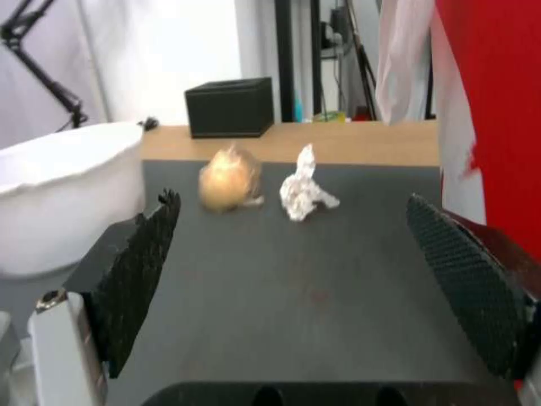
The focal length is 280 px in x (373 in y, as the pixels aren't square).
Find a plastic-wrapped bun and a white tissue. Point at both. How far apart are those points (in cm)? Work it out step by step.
Plastic-wrapped bun: at (230, 178), depth: about 38.8 cm
White tissue: at (301, 192), depth: about 37.3 cm
Gap across the image: about 10.0 cm
Depth gap = 38.8 - 37.3 = 1.5 cm
Straight-line distance = sqrt(gap across the image^2 + depth gap^2) = sqrt(10.0^2 + 1.5^2) = 10.1 cm
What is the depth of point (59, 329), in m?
0.062
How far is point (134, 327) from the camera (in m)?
0.084
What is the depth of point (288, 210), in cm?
37.2
